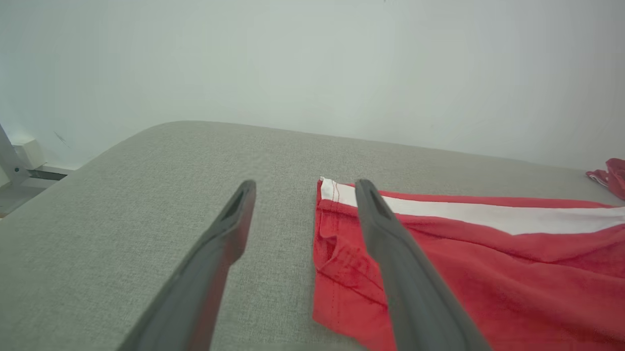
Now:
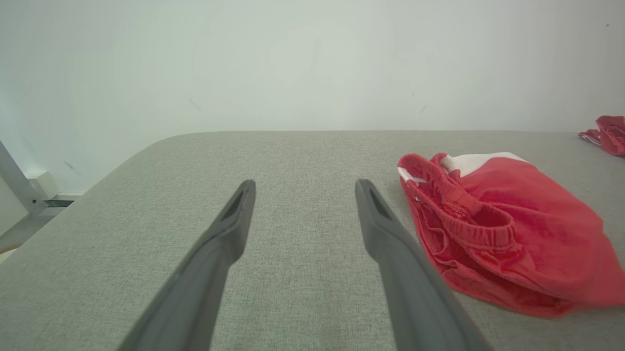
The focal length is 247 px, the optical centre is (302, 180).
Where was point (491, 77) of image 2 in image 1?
[505, 104]
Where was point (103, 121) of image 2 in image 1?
[101, 95]
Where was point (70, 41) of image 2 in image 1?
[76, 6]
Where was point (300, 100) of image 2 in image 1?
[311, 100]
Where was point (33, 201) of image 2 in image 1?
[16, 169]
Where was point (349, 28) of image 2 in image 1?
[371, 35]
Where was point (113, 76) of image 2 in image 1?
[118, 49]
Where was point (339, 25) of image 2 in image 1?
[362, 30]
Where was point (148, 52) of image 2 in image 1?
[158, 29]
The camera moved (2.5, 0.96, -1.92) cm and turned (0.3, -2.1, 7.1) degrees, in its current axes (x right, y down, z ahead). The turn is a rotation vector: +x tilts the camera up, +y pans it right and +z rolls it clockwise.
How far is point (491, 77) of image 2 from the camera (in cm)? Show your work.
Match in image 1: (505, 104)
Lens distortion: too large to triangulate
Depth ≈ 57.5 cm
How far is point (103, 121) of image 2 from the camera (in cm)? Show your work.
Match in image 1: (101, 95)
Lens distortion: too large to triangulate
Depth ≈ 67.2 cm
